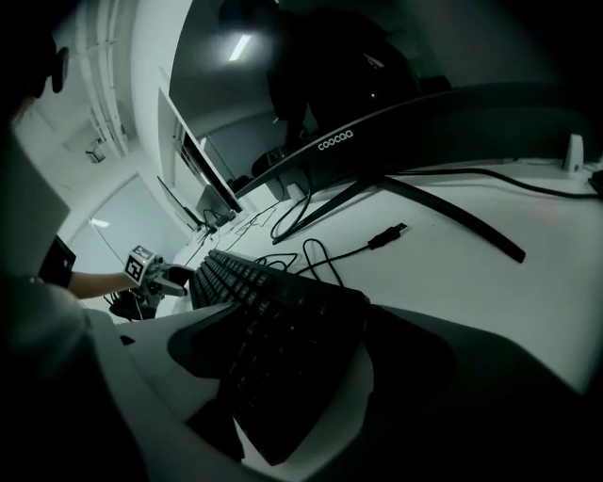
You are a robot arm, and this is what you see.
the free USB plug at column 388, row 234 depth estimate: 5 in
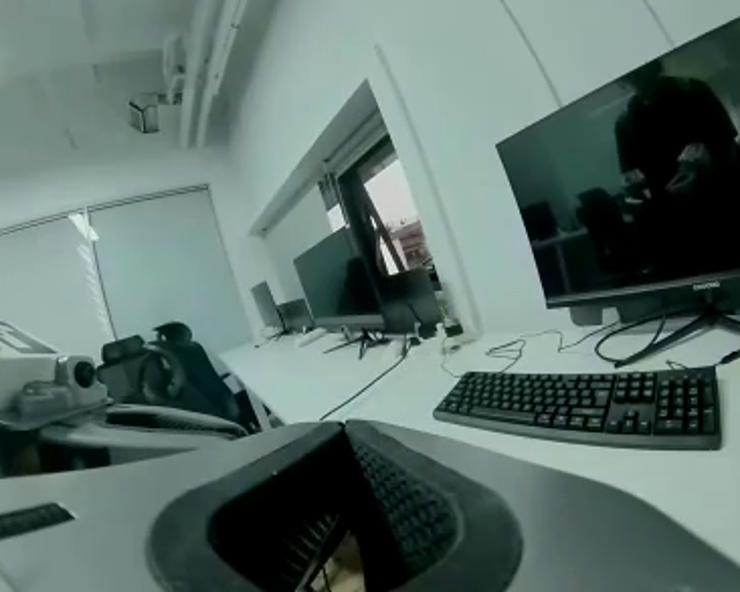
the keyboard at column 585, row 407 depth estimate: 15 in
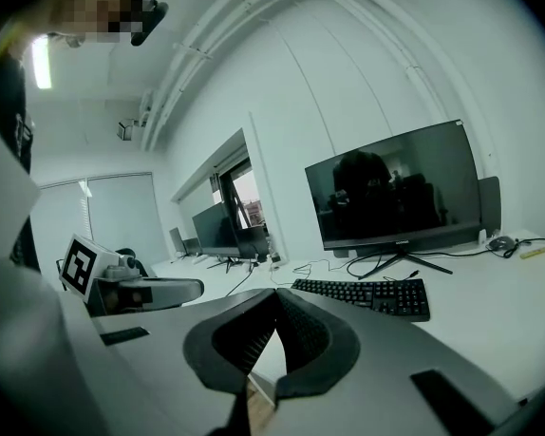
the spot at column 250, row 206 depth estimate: 63 in
